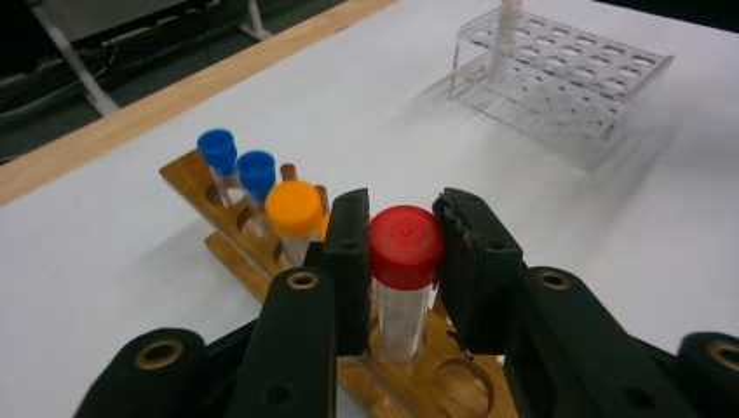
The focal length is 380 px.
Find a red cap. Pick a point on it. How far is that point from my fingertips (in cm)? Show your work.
Where the fingertips would meet: pixel (401, 234), depth ≈ 11.4 cm
Red cap: pixel (406, 242), depth ≈ 8.7 cm
Ahead = object depth - fingertip depth = 8.7 - 11.4 = -2.7 cm
Right of the fingertips ≈ -0.1 cm
Down from the fingertips ≈ 0.0 cm
Total distance = √(ahead² + right² + down²) = √((-2.7)² + (-0.1)² + 0.0²) = 2.7 cm
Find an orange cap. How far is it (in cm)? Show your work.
Position in the image: (293, 199)
Edge pixels: (286, 184), (303, 235)
Size in pixels = √((303 - 286)² + (235 - 184)²) = 54 px
True size ≈ 2.1 cm
Depth = focal length · true size / size in pixels = 380 · 2.1 / 54 = 14.8 cm
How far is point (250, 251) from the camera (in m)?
0.178
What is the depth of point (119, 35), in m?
1.797
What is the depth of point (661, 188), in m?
0.301
